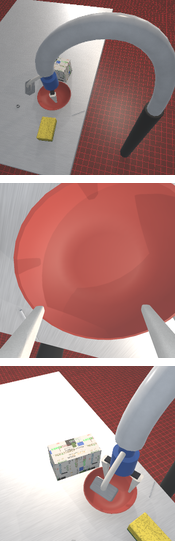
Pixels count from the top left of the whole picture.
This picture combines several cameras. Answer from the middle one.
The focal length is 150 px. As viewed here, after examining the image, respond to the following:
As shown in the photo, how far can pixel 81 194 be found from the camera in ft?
0.354

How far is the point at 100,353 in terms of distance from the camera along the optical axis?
0.244 metres

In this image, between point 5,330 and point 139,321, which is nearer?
point 139,321

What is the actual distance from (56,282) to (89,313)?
0.185ft

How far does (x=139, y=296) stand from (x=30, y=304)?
0.120 meters

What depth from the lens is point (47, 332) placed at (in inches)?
8.70

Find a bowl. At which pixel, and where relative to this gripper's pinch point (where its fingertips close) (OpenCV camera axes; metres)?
(110, 256), offset (0.020, -0.044, 0.038)

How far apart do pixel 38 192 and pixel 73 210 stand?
0.122 feet

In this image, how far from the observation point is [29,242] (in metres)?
0.123

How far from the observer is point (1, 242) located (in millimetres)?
153

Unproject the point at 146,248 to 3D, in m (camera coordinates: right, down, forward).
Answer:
(0.061, -0.023, 0.147)

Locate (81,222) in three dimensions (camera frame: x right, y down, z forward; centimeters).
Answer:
(-0.5, -4.4, 13.3)

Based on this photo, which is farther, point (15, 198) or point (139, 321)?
point (139, 321)

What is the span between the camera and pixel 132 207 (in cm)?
12.0

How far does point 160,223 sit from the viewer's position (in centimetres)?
12.4

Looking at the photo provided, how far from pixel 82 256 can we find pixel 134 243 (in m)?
0.055

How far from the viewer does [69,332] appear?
167mm

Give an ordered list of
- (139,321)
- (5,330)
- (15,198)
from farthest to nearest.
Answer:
(5,330)
(139,321)
(15,198)
